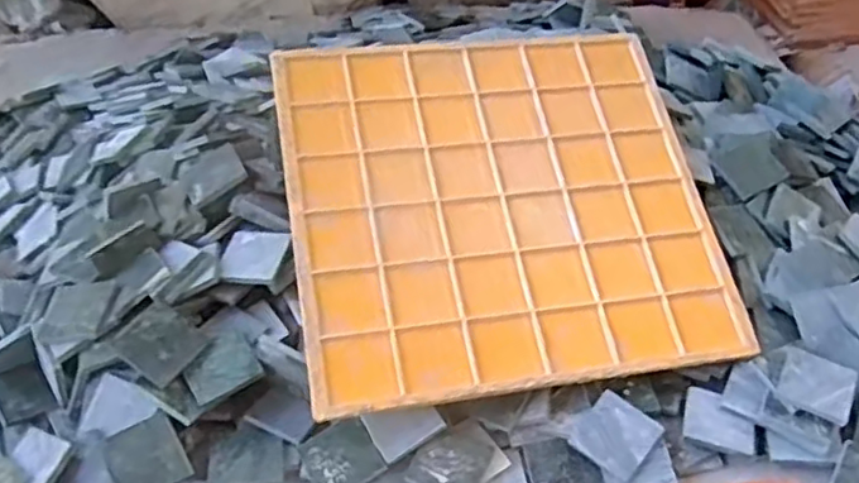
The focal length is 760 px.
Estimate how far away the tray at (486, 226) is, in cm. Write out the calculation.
Edges: (292, 238), (695, 180)
Real span: about 32.1 cm
Span in pixels = sqrt((695 - 292)^2 + (238 - 180)^2) = 407 px
Distance from the camera = focal length * real span / span in pixels = 760 * 32.1 / 407 = 59.9 cm
